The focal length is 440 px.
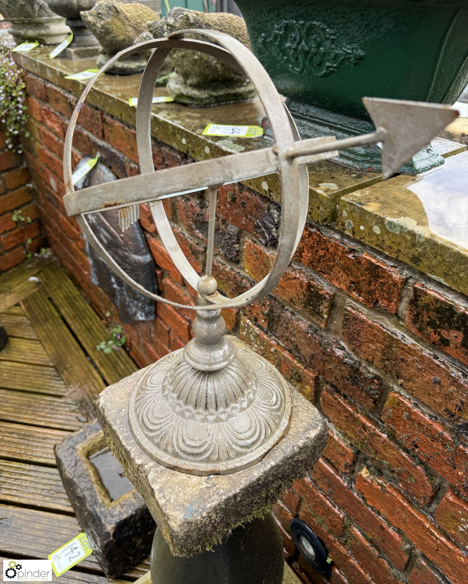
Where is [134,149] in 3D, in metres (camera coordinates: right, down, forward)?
(-0.30, -0.44, 1.34)

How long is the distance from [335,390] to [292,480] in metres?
0.29

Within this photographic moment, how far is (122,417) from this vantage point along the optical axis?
735mm

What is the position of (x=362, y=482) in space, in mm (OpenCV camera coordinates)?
(275, 407, 939)

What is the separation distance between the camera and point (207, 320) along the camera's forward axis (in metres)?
0.62

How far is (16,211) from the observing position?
97.5 inches

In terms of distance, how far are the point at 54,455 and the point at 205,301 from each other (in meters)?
1.17

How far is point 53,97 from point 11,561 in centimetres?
166

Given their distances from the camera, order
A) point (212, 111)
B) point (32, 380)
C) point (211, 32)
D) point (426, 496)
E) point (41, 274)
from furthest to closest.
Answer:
1. point (41, 274)
2. point (32, 380)
3. point (212, 111)
4. point (426, 496)
5. point (211, 32)

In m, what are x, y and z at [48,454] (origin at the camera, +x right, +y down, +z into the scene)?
(-0.66, 0.58, 1.56)

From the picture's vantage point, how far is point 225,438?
632mm

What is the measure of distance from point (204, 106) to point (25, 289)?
64.7 inches

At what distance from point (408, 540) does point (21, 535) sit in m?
1.09

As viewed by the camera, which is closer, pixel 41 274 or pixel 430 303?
pixel 430 303

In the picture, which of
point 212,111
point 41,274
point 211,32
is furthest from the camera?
point 41,274

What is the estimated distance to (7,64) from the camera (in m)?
2.05

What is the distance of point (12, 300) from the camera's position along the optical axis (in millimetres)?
2295

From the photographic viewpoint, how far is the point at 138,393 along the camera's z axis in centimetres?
73

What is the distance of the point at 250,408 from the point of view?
0.66m

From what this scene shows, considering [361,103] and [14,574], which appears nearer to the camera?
[361,103]

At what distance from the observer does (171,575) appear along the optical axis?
80 centimetres

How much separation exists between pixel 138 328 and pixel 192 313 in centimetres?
52
